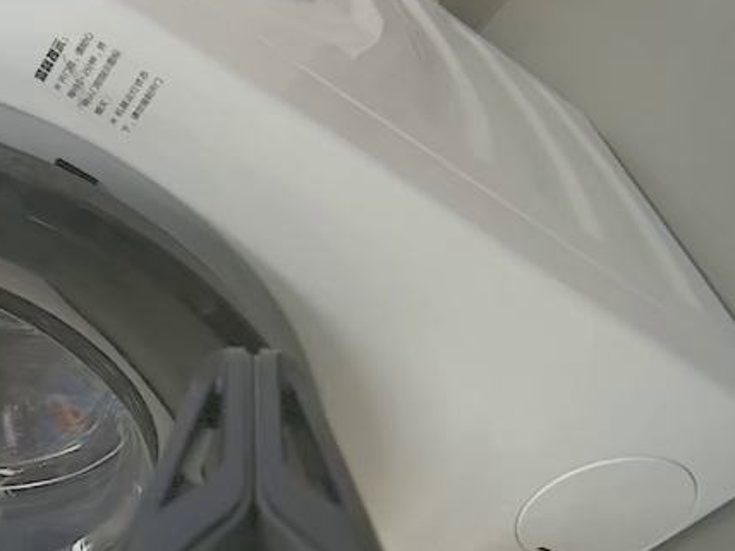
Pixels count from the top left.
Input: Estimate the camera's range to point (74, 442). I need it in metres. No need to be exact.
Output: approx. 0.50 m
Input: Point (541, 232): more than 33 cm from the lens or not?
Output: yes
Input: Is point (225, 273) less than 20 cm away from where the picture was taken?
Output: no
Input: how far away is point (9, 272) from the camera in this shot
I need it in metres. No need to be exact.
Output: approx. 0.32 m
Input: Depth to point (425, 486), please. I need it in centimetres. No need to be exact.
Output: approx. 49 cm
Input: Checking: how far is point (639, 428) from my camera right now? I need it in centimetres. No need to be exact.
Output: approx. 48 cm
